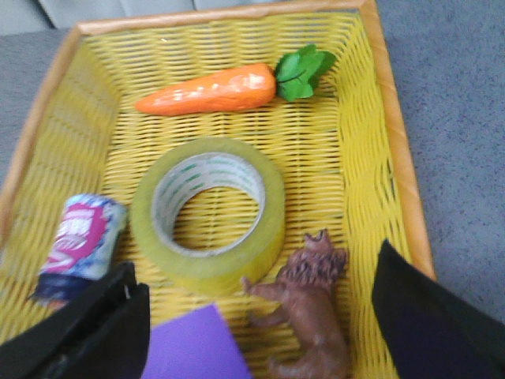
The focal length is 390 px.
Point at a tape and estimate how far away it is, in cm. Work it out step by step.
Location: (209, 162)
Edges: (207, 137), (207, 294)
Apparent size = 294 - 137 = 157 px
True size ≈ 11.8 cm
Distance = focal length * true size / apparent size = 390 * 11.8 / 157 = 29.3 cm
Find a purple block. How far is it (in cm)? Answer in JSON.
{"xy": [193, 347], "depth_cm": 21.0}
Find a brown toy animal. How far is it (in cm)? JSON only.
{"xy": [304, 286], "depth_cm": 25.4}
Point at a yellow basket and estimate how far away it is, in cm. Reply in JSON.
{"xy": [337, 145], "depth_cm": 34.4}
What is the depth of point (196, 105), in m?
0.36
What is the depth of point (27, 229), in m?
0.30
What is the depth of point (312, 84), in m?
0.34
